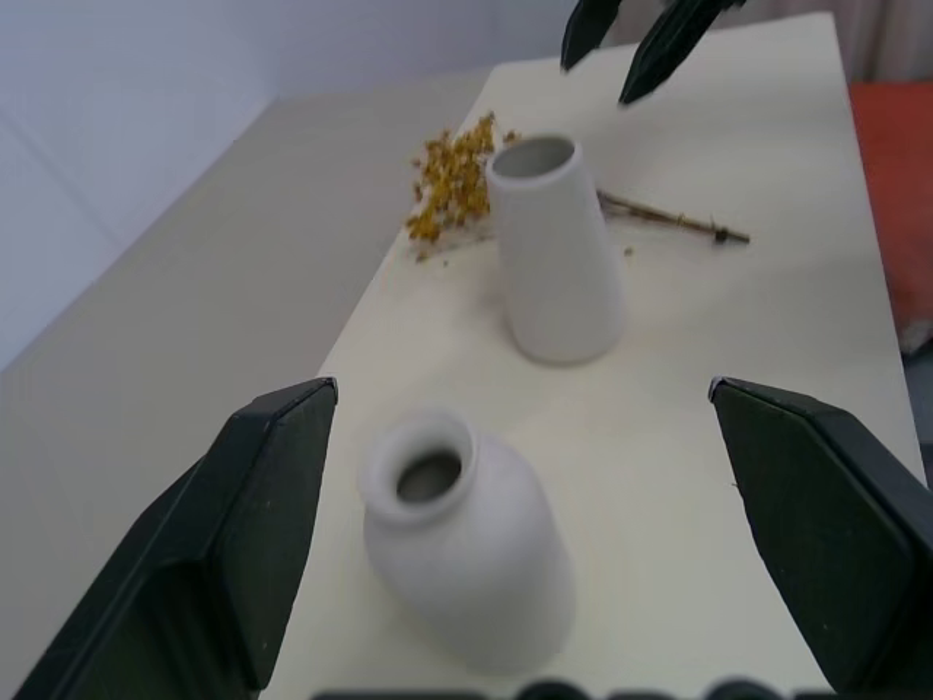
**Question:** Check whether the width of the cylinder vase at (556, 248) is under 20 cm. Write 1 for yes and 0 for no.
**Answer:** 1

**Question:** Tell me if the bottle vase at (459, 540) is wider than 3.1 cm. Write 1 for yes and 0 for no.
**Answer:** 1

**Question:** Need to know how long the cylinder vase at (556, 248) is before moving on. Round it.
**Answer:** around 14 cm

